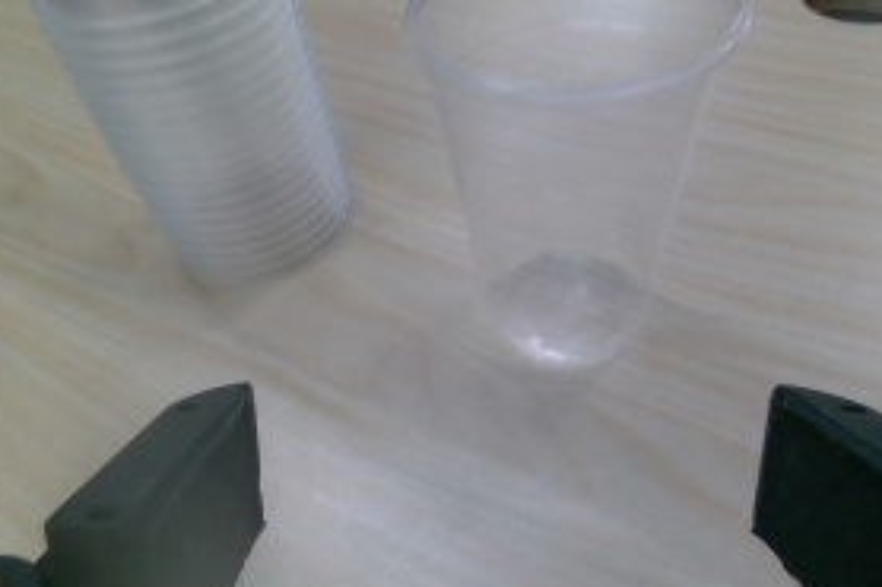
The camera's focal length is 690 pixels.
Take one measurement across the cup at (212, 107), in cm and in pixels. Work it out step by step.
Real size ~ 6.5 cm
Edge pixels: (118, 154), (311, 58)
Size in pixels = sqrt((311 - 118)**2 + (154 - 58)**2) = 216 px
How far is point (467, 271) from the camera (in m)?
0.229
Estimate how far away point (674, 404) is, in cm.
18.9
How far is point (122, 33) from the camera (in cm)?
17.1
